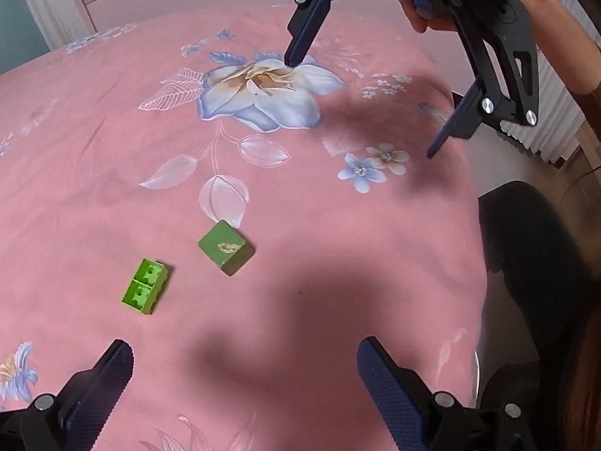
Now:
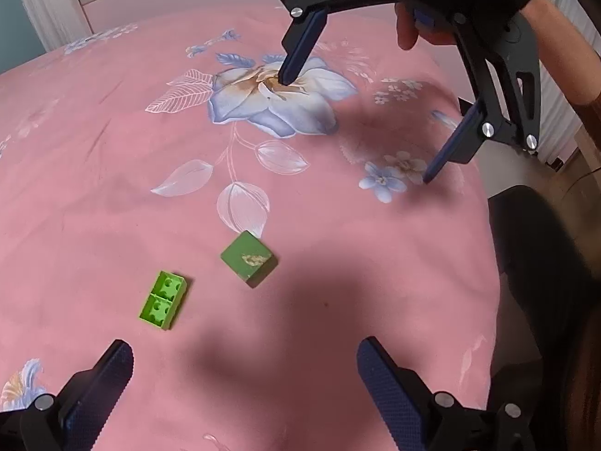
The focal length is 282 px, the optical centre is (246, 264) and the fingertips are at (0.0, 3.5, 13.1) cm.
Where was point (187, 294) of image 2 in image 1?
[168, 281]
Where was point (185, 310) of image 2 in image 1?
[165, 296]
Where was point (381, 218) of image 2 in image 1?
[358, 207]
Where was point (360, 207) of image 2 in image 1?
[337, 197]
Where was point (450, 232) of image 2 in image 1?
[432, 224]
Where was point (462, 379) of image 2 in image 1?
[440, 372]
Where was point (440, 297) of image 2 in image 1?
[417, 288]
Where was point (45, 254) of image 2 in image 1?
[41, 245]
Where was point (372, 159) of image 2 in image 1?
[353, 151]
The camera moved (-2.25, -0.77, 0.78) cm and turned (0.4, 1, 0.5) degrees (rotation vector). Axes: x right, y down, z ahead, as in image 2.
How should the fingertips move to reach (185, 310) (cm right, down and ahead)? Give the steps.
Same point in image 1: (165, 296)
Lens distortion: small
Corrected for the turn = (165, 296) rotated by (-0.4, -1, -0.5) degrees = (160, 299)
Shift in x = 160 - 185 = -25 px
Pixels from centre = 160 - 246 = -86 px
Depth = (focal length · move right - pixels from centre · move ahead) / shift = (282 · (-2.25) - (-86) · 0.78) / (-25) = (-634.5 - (-67.08)) / (-25) = -567.42 / (-25) = 22.7 cm
Right of the camera ≈ -5.1 cm
Down from the camera ≈ 3.8 cm
From the fingertips = (right, down, depth) - fingertips = (-5.1, 3.8, 22.7) - (0.0, 3.5, 13.1) = (-5.1, 0.3, 9.6) cm
If I closed now, would that point be between the fingertips? no
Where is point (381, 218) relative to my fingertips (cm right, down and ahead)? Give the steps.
Same point in image 1: (358, 207)
Lens distortion: too large to triangulate
Depth ≈ 21.1 cm
Right of the camera ≈ 11.1 cm
Down from the camera ≈ -3.8 cm
From the fingertips = (right, down, depth) - fingertips = (11.1, -3.8, 21.1) - (0.0, 3.5, 13.1) = (11.1, -7.3, 8.0) cm
If I closed now, would that point be between the fingertips? no
